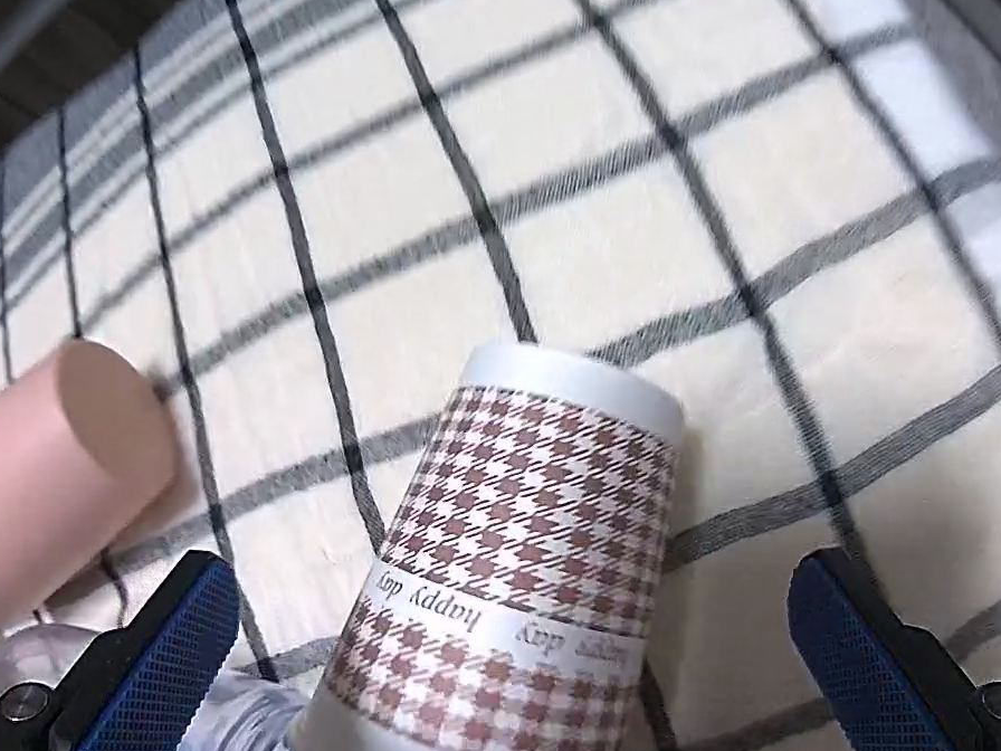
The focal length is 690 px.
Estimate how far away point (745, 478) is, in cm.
16.1
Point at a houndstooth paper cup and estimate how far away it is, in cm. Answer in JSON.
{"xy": [480, 686], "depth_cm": 10.7}
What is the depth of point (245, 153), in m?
0.24
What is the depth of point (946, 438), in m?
0.15
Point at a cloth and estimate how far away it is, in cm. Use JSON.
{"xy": [468, 101], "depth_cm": 21.4}
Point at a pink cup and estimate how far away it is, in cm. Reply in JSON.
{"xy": [53, 469], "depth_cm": 16.9}
